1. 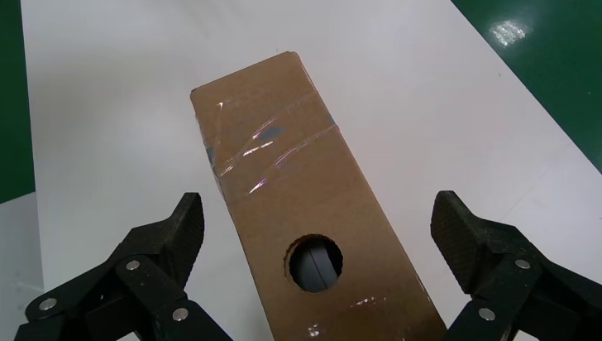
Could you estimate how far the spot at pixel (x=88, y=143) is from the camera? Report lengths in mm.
It's roughly 444 mm from the lens.
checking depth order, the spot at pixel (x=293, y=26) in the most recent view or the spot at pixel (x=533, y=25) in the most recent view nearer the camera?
That would be the spot at pixel (x=293, y=26) in the most recent view.
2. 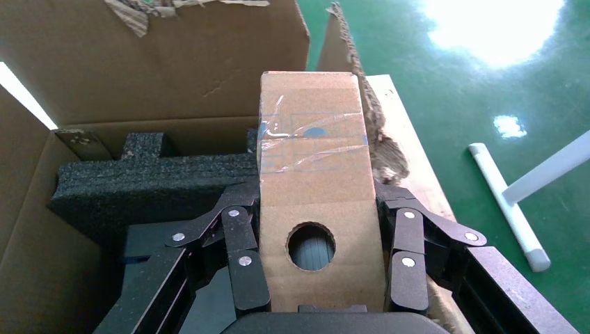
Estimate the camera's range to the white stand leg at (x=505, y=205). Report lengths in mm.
The camera is 1207 mm from the white stand leg at (x=505, y=205).
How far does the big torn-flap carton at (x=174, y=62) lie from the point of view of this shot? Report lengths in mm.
Looks like 287 mm.
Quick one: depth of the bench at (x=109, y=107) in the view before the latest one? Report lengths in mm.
Its depth is about 464 mm.
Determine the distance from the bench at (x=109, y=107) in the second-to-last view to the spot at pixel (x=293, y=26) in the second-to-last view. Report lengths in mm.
It comes to 267 mm.
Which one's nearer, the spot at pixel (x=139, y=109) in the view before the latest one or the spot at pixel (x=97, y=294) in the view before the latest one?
The spot at pixel (x=97, y=294) in the view before the latest one is nearer.
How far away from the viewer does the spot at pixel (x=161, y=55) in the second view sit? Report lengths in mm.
Somewhere near 279 mm.
